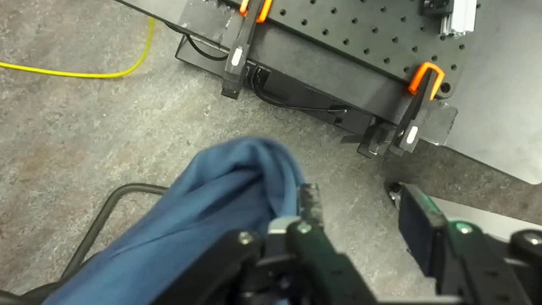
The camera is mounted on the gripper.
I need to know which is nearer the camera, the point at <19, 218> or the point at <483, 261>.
The point at <483, 261>.
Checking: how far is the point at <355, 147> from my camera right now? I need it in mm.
1303mm.
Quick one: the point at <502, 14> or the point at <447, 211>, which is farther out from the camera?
The point at <447, 211>.
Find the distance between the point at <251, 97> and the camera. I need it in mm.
1274mm.
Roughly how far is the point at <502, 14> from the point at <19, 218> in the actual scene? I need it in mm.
1304mm.
